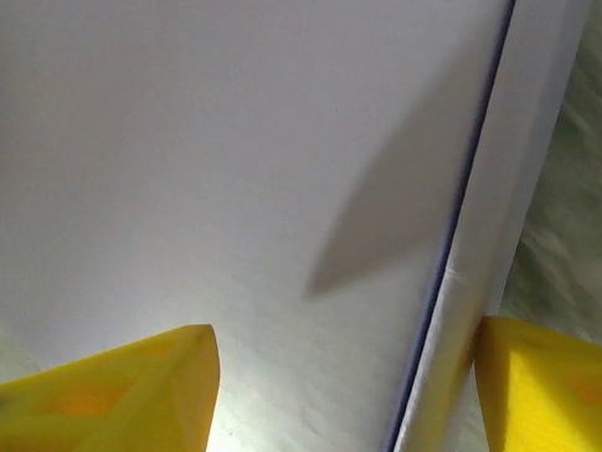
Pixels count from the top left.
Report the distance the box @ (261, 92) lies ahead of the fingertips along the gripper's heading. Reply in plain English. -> Projected onto the approach axis, the distance from the fingertips to the box comes to 41 mm.
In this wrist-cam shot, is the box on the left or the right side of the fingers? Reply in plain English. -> From the hand's current position, the box is to the left.
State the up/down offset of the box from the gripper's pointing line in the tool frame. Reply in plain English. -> On the wrist cam picture, the box is away from where the fingers aim, vertically, by 38 mm up.
